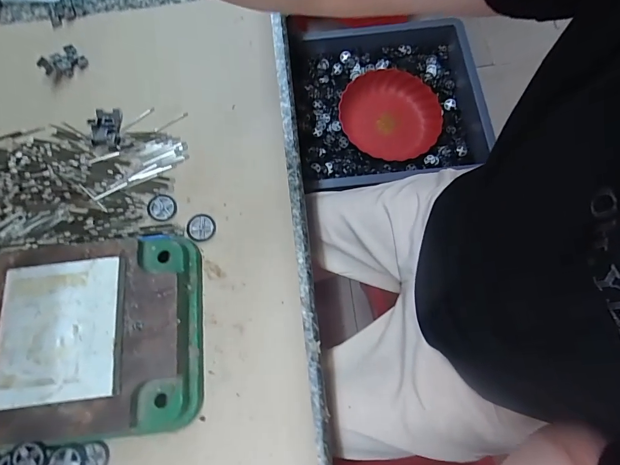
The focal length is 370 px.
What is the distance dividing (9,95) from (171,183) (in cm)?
22.7

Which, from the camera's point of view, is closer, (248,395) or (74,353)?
(74,353)

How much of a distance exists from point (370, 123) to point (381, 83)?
10.3 centimetres

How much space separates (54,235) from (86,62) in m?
0.210

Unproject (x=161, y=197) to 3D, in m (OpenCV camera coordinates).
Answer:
(-0.149, -0.035, 0.371)

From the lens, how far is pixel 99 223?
368 mm

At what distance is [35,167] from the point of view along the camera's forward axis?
38.6cm

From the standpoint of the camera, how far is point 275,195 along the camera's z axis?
37.6 cm

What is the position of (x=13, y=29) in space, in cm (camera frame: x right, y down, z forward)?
(-35.9, -24.5, 44.7)

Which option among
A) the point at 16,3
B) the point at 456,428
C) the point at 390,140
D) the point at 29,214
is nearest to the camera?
the point at 29,214

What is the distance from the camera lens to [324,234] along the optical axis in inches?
22.84

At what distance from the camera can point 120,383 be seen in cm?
28.2

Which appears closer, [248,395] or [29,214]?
[248,395]

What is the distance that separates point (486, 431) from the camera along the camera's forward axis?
1.333 feet

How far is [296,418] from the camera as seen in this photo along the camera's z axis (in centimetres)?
31.1

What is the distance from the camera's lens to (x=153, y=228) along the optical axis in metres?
0.365

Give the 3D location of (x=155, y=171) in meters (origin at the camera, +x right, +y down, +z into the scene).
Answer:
(-0.160, -0.064, 0.383)

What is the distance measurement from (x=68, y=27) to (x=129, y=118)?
0.520ft

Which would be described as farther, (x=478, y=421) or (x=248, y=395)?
(x=478, y=421)

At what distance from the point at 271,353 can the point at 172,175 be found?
0.207 metres

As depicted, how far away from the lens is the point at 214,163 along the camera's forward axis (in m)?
0.389

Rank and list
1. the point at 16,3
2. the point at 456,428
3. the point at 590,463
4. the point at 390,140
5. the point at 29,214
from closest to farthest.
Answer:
the point at 590,463, the point at 29,214, the point at 456,428, the point at 16,3, the point at 390,140

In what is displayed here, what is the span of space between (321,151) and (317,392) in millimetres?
643
